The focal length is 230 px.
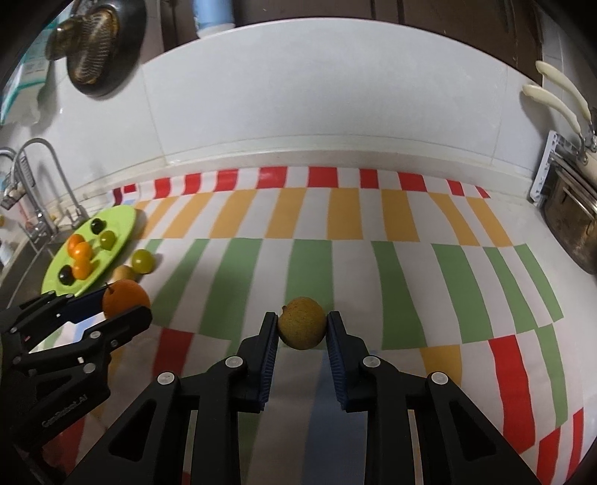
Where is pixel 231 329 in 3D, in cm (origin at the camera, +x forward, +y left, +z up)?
(16.6, 5.5, -5.6)

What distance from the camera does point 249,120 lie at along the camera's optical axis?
29.1cm

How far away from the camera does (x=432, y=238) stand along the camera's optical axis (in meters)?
0.223

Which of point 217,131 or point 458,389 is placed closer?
point 458,389

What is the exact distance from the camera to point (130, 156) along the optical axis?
0.326m

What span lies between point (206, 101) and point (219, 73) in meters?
0.050

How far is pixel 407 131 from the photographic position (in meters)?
0.280

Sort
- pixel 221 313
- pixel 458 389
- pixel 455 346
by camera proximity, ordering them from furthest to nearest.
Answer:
pixel 221 313
pixel 455 346
pixel 458 389

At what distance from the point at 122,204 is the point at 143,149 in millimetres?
124

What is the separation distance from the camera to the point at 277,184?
0.319 metres

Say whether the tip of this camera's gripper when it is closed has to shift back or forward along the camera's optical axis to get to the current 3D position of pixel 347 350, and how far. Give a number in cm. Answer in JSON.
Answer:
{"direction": "back", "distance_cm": 4.8}

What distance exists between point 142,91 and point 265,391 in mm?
440

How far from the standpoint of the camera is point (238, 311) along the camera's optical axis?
17.8 cm

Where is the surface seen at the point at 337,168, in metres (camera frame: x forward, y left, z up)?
(0.317, -0.052, 0.129)

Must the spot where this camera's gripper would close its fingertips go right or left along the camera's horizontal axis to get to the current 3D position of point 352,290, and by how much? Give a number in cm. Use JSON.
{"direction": "right", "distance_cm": 4.1}

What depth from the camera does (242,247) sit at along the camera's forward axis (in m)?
0.231

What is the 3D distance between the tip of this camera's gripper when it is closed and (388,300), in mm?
83

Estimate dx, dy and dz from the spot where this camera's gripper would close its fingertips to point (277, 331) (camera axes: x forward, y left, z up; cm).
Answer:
(-2.1, 1.3, 0.0)

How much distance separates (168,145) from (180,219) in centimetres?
16.0

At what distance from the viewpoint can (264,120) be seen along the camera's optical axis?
11.44 inches

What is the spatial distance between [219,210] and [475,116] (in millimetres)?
418

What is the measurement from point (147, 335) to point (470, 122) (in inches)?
19.55

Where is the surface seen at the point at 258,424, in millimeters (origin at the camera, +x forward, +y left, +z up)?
(115, 27, -105)

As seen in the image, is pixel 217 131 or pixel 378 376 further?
pixel 217 131

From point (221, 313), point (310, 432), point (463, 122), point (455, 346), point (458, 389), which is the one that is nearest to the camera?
point (458, 389)

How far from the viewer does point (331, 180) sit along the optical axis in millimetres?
311

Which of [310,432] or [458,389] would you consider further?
[310,432]
